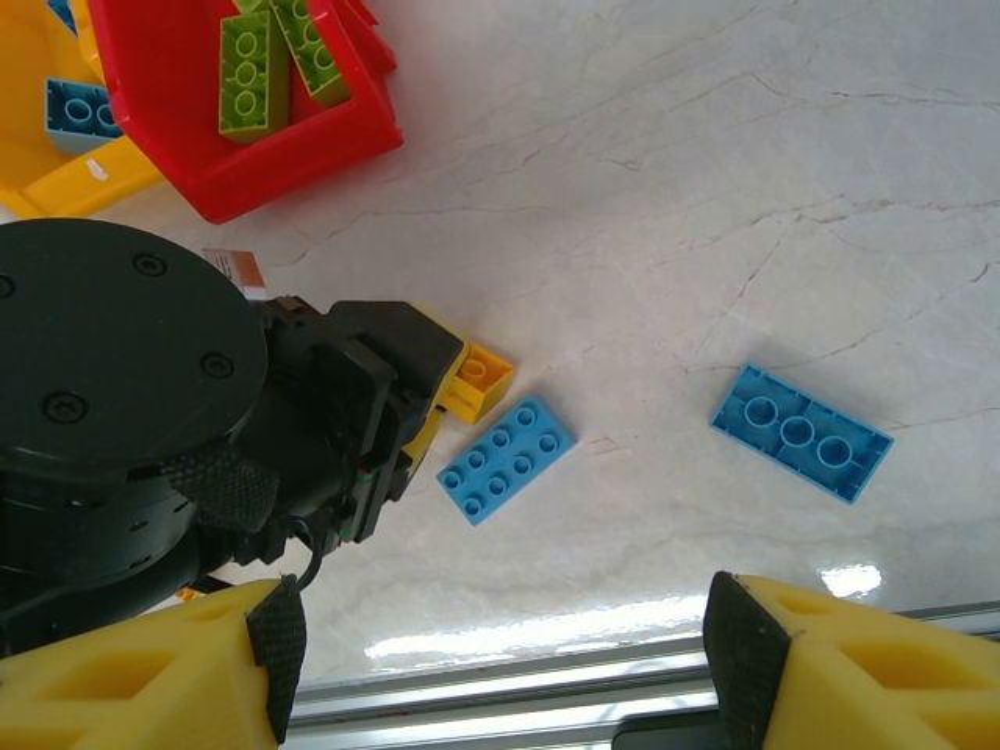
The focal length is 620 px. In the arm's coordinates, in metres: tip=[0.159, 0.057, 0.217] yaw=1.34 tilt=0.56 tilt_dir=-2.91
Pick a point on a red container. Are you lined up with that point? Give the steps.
Red container: at (158, 47)
Where the gripper would land: (619, 464)
Offset right in the picture ≈ -0.228 m
Offset up in the picture ≈ 0.217 m
Picture right, in the arm's axes = (cos(yaw), sin(yaw)) = (cos(1.34), sin(1.34)) = (0.229, 0.973)
Picture up, in the arm's axes = (-sin(yaw), cos(yaw)) = (-0.973, 0.229)
Move = offset right × picture right + offset up × picture up = -0.228 × (0.229, 0.973) + 0.217 × (-0.973, 0.229) = (-0.263, -0.172) m
Target = tip + move = (0.159, 0.057) + (-0.263, -0.172) = (-0.104, -0.115) m
Length of the move = √((-0.263)² + (-0.172)²) = 0.314 m
Lined up (within 0.02 m)? 0.314 ≥ 0.02, so no
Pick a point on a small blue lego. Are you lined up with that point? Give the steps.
Small blue lego: at (528, 436)
Where the gripper would land: (619, 464)
Offset right in the picture ≈ -0.040 m
Offset up in the picture ≈ 0.014 m
Picture right, in the arm's axes = (cos(yaw), sin(yaw)) = (cos(1.34), sin(1.34)) = (0.229, 0.973)
Picture up, in the arm's axes = (-sin(yaw), cos(yaw)) = (-0.973, 0.229)
Move = offset right × picture right + offset up × picture up = -0.040 × (0.229, 0.973) + 0.014 × (-0.973, 0.229) = (-0.023, -0.036) m
Target = tip + move = (0.159, 0.057) + (-0.023, -0.036) = (0.136, 0.021) m
Length of the move = √((-0.023)² + (-0.036)²) = 0.043 m
Lined up (within 0.02 m)? 0.043 ≥ 0.02, so no
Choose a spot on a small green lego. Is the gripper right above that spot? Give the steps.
Small green lego: at (252, 47)
Where the gripper would land: (619, 464)
Offset right in the picture ≈ -0.193 m
Offset up in the picture ≈ 0.228 m
Picture right, in the arm's axes = (cos(yaw), sin(yaw)) = (cos(1.34), sin(1.34)) = (0.229, 0.973)
Picture up, in the arm's axes = (-sin(yaw), cos(yaw)) = (-0.973, 0.229)
Move = offset right × picture right + offset up × picture up = -0.193 × (0.229, 0.973) + 0.228 × (-0.973, 0.229) = (-0.266, -0.136) m
Target = tip + move = (0.159, 0.057) + (-0.266, -0.136) = (-0.107, -0.079) m
Length of the move = √((-0.266)² + (-0.136)²) = 0.299 m
Lined up (within 0.02 m)? 0.299 ≥ 0.02, so no
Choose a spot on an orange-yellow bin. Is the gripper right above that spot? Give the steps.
Orange-yellow bin: at (42, 180)
Where the gripper would land: (619, 464)
Offset right in the picture ≈ -0.316 m
Offset up in the picture ≈ 0.159 m
Picture right, in the arm's axes = (cos(yaw), sin(yaw)) = (cos(1.34), sin(1.34)) = (0.229, 0.973)
Picture up, in the arm's axes = (-sin(yaw), cos(yaw)) = (-0.973, 0.229)
Move = offset right × picture right + offset up × picture up = -0.316 × (0.229, 0.973) + 0.159 × (-0.973, 0.229) = (-0.227, -0.271) m
Target = tip + move = (0.159, 0.057) + (-0.227, -0.271) = (-0.068, -0.214) m
Length of the move = √((-0.227)² + (-0.271)²) = 0.354 m
Lined up (within 0.02 m)? 0.354 ≥ 0.02, so no
